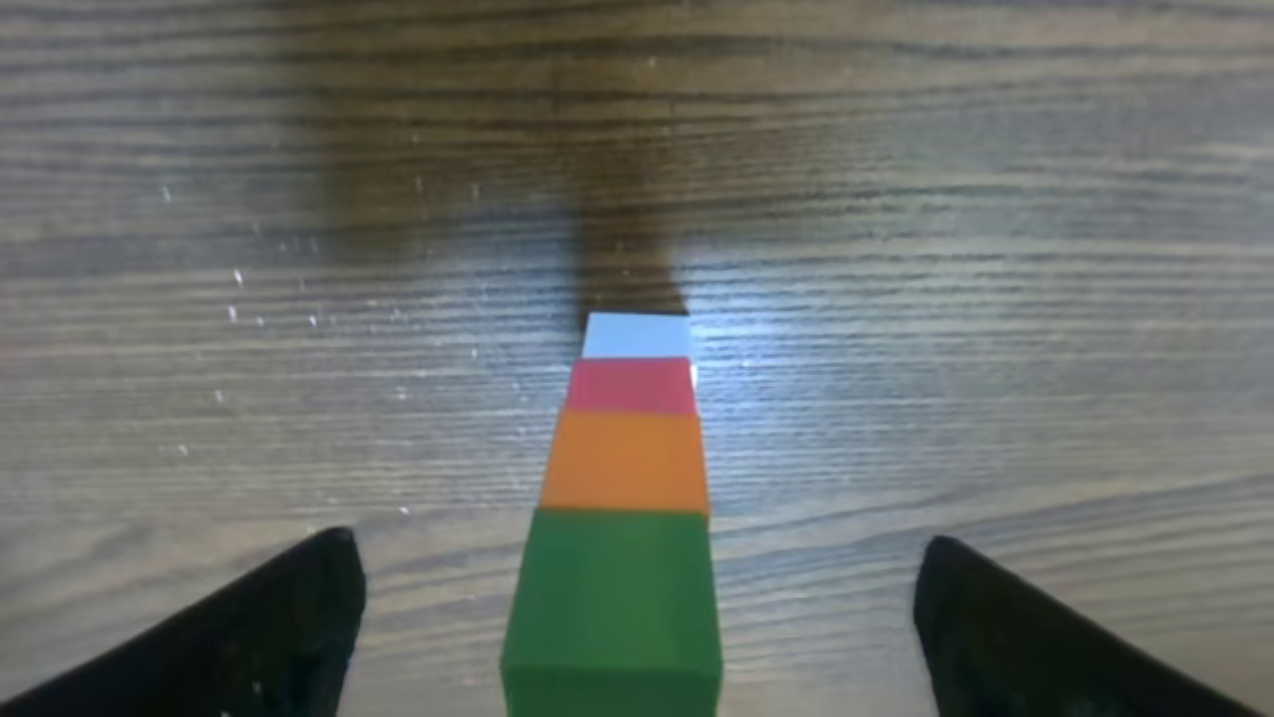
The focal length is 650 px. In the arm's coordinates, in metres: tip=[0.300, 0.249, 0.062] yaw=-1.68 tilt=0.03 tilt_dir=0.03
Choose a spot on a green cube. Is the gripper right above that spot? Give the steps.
Green cube: at (612, 640)
Going straight down, the gripper lands at: (642, 347)
Error right in the picture: about -0.003 m
Error up in the picture: about 0.009 m (measured in the arm's xy plane; from this camera angle, the point appears below the landing spot)
Picture right, in the arm's axes = (cos(yaw), sin(yaw)) = (cos(-1.68), sin(-1.68)) = (-0.109, -0.994)
Picture up, in the arm's axes = (-sin(yaw), cos(yaw)) = (0.994, -0.109)
Move = error right * picture right + error up * picture up = -0.003 * (-0.109, -0.994) + 0.009 * (0.994, -0.109) = (0.009, 0.002) m
New position = tip + move = (0.300, 0.249) + (0.009, 0.002) = (0.309, 0.251) m
Distance to move = sqrt(0.009^2 + 0.002^2) = 0.009 m
Lined up (within 0.02 m)? 0.009 < 0.02, so yes
